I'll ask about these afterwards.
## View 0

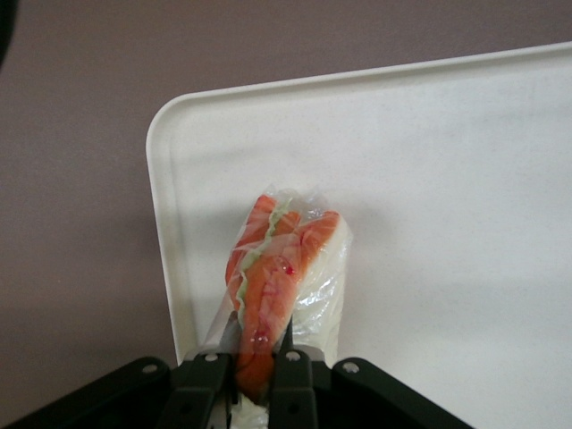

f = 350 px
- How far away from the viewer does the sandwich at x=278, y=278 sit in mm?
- 155 mm.
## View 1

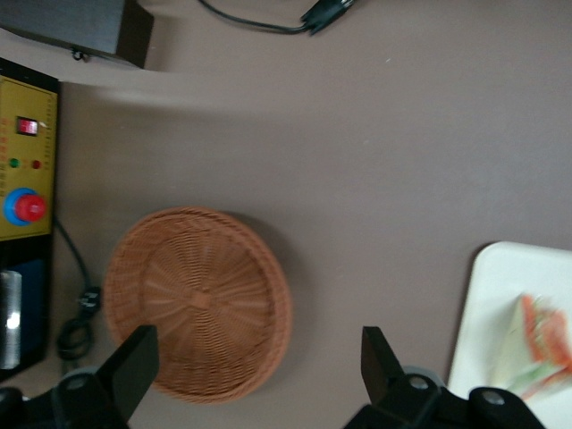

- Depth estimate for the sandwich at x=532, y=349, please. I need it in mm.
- 390 mm.
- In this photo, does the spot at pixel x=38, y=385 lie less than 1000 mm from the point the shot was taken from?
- Yes.
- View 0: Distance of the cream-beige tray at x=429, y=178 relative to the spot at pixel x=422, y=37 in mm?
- 82 mm.
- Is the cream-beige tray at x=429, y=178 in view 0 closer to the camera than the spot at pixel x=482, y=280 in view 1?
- Yes.
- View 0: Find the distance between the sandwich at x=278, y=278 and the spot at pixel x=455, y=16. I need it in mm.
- 178 mm.
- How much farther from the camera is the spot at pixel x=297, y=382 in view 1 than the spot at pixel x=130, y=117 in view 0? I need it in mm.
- 303 mm.
